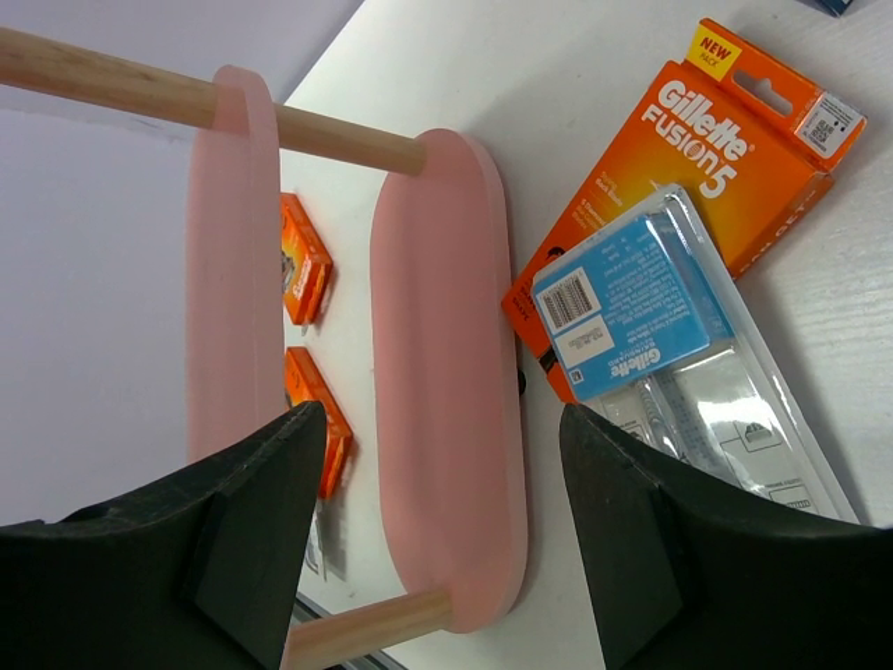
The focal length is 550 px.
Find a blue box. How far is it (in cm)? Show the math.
Position in the image: (628, 306)
Opposite edges: (549, 336), (699, 268)
Span in the image = √((699 - 549)² + (336 - 268)²) = 165 px
Physical span ≈ 8.3 cm
Distance from the camera = focal length · physical span / span in the image = 550 · 8.3 / 165 = 27.7 cm
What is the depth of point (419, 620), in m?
0.396
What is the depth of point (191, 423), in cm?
40.0
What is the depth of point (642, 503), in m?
0.082
